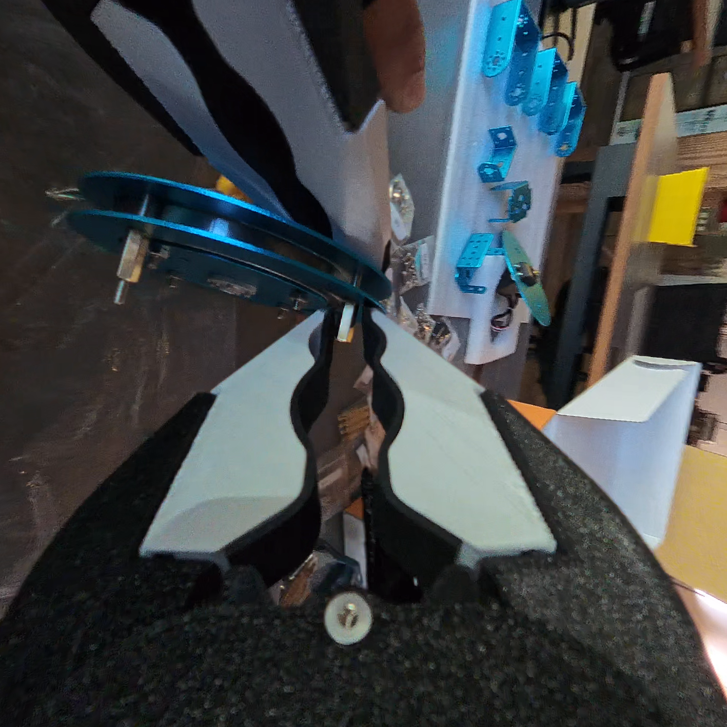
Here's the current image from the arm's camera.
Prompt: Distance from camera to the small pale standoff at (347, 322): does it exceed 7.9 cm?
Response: yes

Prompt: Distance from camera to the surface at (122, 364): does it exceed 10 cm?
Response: yes

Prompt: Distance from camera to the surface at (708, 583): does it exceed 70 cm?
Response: yes

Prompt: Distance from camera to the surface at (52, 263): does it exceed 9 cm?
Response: yes

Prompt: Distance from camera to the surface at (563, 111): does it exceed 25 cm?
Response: yes

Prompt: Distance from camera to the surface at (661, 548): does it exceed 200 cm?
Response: no

